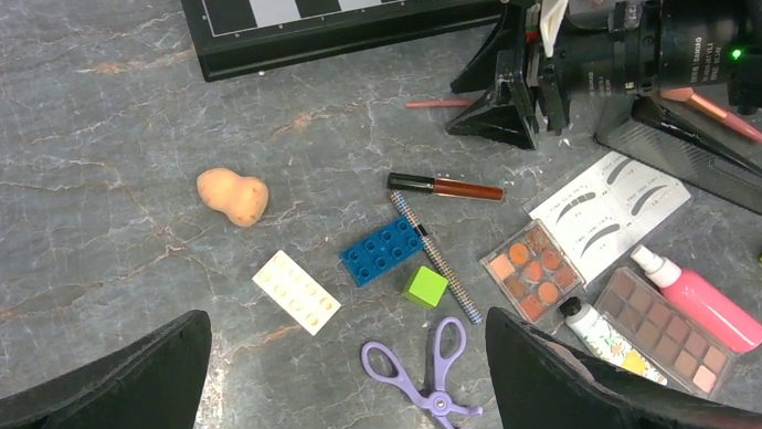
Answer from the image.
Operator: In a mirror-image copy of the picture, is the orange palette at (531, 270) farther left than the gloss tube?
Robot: yes
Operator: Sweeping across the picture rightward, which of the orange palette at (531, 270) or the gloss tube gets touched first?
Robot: the gloss tube
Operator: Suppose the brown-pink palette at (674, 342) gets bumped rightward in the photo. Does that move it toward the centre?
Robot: no
